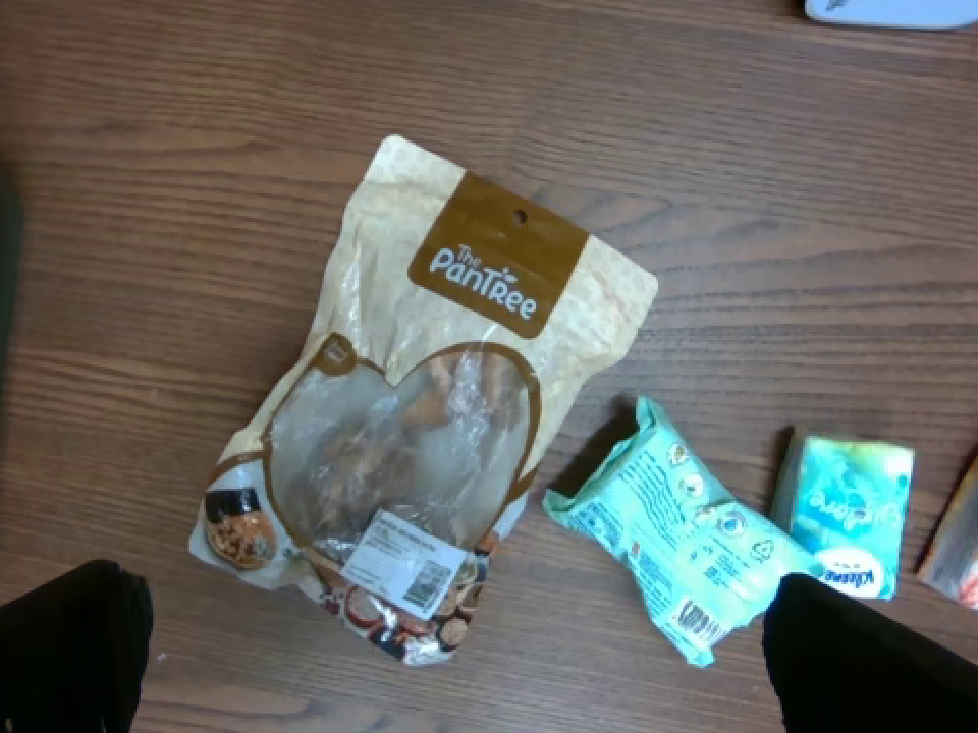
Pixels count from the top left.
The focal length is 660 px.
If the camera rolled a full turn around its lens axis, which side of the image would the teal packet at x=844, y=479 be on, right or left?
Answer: right
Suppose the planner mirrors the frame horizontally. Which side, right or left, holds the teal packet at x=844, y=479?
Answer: left
